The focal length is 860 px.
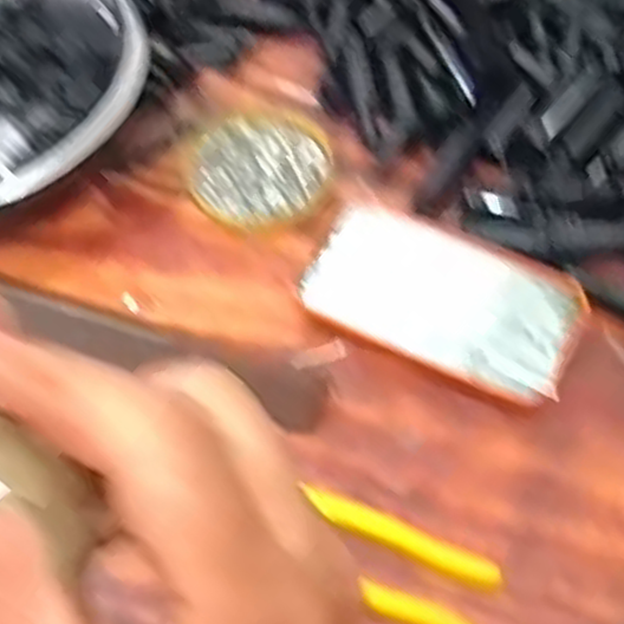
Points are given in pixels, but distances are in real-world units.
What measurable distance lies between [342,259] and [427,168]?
0.083m

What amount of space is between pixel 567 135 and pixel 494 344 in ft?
0.447

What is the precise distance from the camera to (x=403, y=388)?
0.445 meters

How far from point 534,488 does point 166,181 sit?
272 mm

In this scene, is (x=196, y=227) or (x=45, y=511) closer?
(x=45, y=511)

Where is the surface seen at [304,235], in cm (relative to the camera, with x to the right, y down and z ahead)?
(-0.4, -4.3, 49.0)

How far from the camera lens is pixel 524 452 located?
421mm

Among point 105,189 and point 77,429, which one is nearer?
point 77,429

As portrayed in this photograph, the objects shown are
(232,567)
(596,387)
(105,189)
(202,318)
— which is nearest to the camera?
(232,567)

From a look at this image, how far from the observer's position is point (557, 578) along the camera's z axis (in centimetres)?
38.9

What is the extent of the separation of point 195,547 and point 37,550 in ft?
0.105

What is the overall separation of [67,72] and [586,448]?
38.5 centimetres

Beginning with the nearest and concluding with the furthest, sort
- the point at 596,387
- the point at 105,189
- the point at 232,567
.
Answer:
1. the point at 232,567
2. the point at 596,387
3. the point at 105,189

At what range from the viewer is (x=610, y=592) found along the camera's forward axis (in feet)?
1.258

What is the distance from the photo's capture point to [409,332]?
454mm

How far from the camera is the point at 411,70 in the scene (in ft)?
1.762

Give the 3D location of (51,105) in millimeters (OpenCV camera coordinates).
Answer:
(-163, -129, 562)

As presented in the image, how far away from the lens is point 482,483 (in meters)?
0.416

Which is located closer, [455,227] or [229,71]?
[455,227]

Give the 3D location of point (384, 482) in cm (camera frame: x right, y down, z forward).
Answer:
(3.5, 8.3, 41.2)

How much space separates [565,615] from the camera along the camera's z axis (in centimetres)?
37.8

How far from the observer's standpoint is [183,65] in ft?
1.859

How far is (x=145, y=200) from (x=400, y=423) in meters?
0.201
